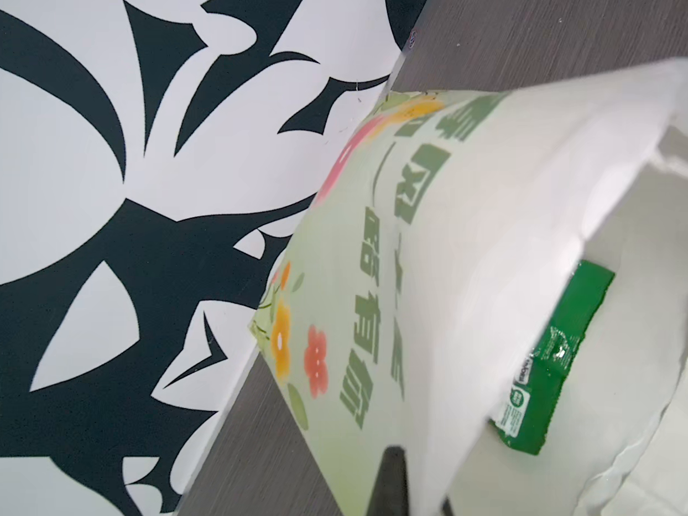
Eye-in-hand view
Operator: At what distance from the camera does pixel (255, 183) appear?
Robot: Around 44.3cm.
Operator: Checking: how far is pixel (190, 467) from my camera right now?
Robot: Around 48.5cm.
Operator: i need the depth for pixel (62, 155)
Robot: Around 34.1cm.
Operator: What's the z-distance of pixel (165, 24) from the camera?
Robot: Around 35.6cm.
